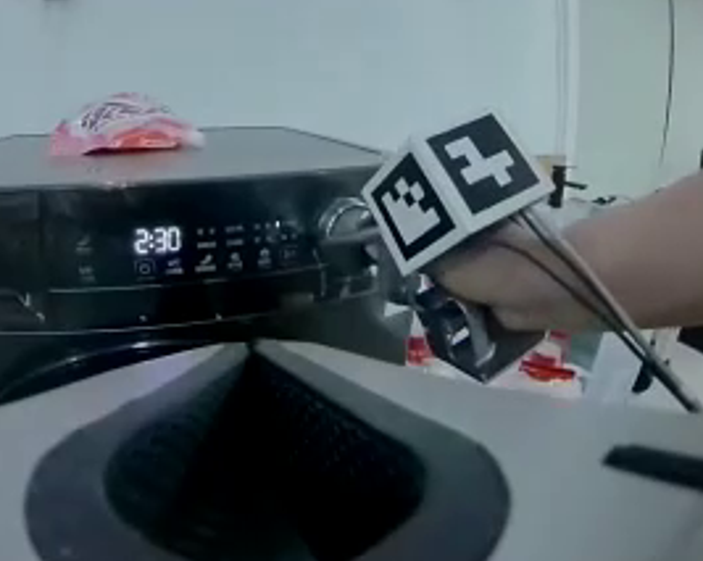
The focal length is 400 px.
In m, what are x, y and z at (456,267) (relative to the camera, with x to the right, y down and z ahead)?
(0.067, -0.007, 0.266)

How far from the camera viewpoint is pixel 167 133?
0.457 meters

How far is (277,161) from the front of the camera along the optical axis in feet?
1.272

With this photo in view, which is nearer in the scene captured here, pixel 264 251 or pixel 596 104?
pixel 264 251

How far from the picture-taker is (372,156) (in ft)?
1.453

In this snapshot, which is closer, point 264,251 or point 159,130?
point 264,251

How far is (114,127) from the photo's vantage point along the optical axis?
1.408 ft

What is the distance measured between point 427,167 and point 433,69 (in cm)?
118.6

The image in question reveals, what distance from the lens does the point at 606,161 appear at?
7.140ft

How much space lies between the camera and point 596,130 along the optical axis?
202.2cm

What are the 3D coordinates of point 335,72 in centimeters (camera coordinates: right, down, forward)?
(-2.3, -59.2, 105.1)

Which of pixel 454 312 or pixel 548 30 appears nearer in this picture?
pixel 454 312

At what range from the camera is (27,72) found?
2.174 ft

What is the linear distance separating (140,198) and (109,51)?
79.1 centimetres

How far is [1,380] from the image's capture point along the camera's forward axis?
0.293 m

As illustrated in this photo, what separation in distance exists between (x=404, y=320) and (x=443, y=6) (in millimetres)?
1162

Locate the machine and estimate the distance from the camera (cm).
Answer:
[51,262], 27.0 cm

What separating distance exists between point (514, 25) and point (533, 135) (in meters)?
0.449
